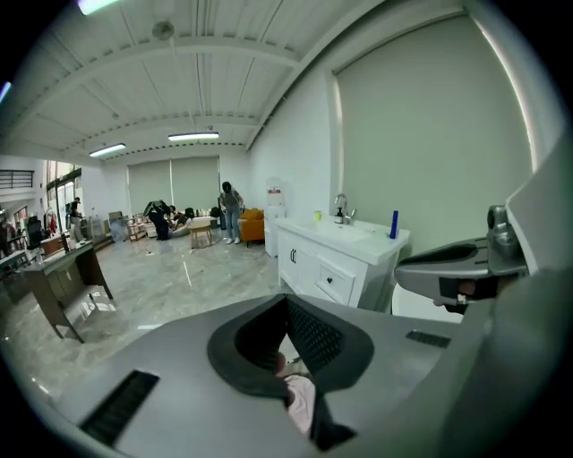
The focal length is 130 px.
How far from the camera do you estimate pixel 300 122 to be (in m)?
1.59

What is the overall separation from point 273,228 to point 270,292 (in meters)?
1.08

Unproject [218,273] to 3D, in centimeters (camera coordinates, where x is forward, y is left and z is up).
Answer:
(180.5, 97.1, -63.5)

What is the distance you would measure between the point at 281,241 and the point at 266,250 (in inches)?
50.21

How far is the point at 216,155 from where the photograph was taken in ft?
13.22

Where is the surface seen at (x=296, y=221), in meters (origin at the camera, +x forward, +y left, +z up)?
(1.298, -0.106, 0.080)

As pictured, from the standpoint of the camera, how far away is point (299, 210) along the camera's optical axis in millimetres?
1927

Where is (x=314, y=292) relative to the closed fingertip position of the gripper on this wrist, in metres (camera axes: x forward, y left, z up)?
(0.818, -0.203, -0.411)

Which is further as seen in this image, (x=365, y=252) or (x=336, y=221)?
(x=336, y=221)

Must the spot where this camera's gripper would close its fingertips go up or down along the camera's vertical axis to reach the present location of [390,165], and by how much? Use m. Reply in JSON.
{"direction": "up", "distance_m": 0.571}

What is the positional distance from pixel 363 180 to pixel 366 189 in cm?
9.0

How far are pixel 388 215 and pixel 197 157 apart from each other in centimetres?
533.0

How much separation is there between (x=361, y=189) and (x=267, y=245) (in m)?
1.78

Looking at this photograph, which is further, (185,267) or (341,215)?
(185,267)

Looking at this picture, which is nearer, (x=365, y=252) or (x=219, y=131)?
(x=365, y=252)

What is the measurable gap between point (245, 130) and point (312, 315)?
4451 mm

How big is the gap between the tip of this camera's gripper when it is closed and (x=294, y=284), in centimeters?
121.3

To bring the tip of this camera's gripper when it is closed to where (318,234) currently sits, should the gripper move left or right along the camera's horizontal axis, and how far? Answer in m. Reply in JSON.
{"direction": "right", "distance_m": 0.190}

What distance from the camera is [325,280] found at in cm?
80.6

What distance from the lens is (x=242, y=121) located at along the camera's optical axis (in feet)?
8.51

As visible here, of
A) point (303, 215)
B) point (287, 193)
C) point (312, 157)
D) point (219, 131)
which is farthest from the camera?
point (219, 131)

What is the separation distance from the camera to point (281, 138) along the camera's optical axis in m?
2.15

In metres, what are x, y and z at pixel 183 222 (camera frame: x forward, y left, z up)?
(4.017, 3.491, 0.256)

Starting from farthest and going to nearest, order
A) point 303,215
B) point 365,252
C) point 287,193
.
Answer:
point 287,193 > point 303,215 > point 365,252

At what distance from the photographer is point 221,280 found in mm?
1639

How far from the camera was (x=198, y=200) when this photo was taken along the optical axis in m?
4.19

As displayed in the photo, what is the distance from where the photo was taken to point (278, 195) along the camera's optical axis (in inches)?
87.49
